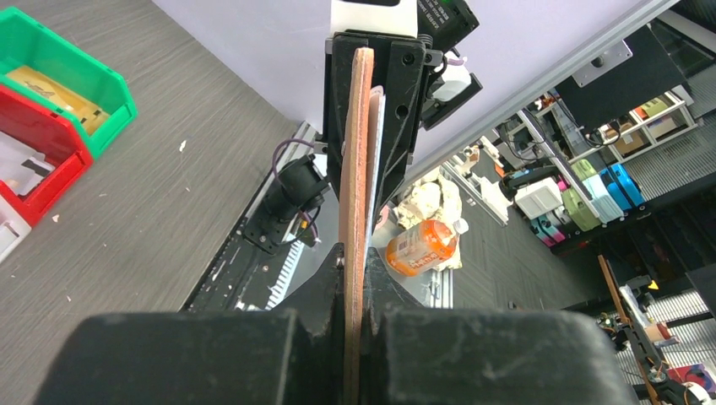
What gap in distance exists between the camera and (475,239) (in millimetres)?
3325

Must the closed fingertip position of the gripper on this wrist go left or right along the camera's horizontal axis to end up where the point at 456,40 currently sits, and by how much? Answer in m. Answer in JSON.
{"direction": "right", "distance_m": 0.084}

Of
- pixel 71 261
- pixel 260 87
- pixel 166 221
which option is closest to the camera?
pixel 71 261

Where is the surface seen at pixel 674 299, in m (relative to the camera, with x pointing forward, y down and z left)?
(3.053, 0.805, -2.677)

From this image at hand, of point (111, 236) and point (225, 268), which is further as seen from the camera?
point (225, 268)

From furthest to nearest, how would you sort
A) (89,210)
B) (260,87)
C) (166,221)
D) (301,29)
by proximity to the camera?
(260,87) > (301,29) > (166,221) > (89,210)

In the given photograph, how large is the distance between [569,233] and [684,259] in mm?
1131

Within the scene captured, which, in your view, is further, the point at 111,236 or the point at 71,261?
the point at 111,236

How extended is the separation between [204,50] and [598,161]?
4.937 metres

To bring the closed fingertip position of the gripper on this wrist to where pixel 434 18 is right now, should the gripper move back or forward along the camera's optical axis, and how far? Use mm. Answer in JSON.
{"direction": "forward", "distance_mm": 138}

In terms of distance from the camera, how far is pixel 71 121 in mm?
447

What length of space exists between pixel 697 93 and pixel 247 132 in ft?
17.550

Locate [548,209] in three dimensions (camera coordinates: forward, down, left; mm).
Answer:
(4304, 57, -2260)

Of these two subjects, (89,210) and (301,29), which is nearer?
(89,210)

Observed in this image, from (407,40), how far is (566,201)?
478.4cm

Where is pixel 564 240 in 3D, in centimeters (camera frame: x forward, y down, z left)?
(451.2, 44.8, -257.1)

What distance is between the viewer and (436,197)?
39.86 inches

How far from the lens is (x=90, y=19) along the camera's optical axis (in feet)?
2.080

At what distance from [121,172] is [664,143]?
17.685 ft

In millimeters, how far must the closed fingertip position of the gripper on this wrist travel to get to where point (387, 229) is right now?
802

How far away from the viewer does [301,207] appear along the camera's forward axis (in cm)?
66.1

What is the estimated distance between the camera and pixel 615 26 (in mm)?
664

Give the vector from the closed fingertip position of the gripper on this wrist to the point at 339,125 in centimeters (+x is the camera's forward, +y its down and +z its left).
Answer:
(8.7, -6.9, 0.9)

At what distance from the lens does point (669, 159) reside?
4129mm

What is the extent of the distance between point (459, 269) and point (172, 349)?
293.7 cm

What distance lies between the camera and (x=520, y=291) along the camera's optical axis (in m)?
3.430

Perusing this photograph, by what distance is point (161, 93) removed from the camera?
66.5cm
